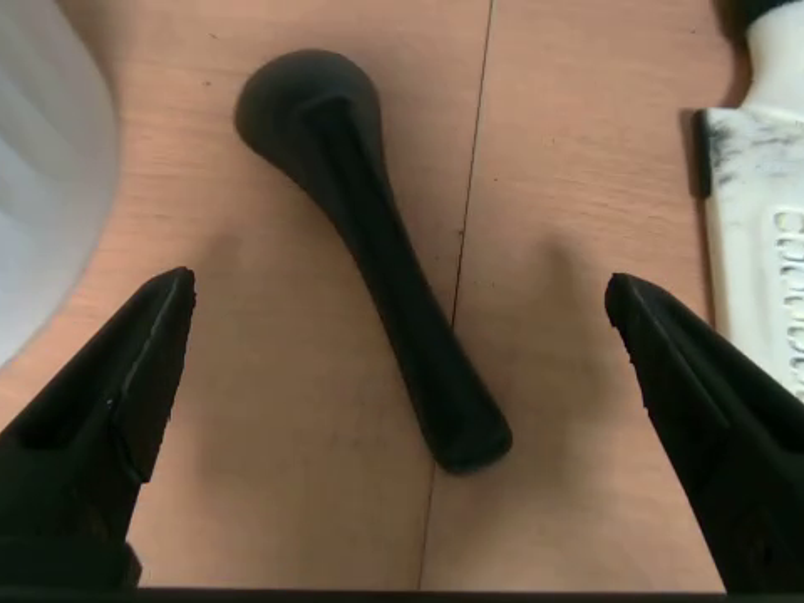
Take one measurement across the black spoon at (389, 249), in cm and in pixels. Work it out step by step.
Actual size: about 13.5 cm
Opposite edges: (276, 59), (509, 448)
Apparent size = sqrt((509 - 276)^2 + (448 - 59)^2) = 453 px
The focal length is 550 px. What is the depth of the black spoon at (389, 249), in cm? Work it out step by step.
Distance = focal length * actual size / apparent size = 550 * 13.5 / 453 = 16.4 cm
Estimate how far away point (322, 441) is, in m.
0.154
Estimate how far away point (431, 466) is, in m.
0.153
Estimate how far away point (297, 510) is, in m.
0.147
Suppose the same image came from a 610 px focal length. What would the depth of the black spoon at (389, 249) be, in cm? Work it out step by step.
Distance = focal length * actual size / apparent size = 610 * 13.5 / 453 = 18.2 cm
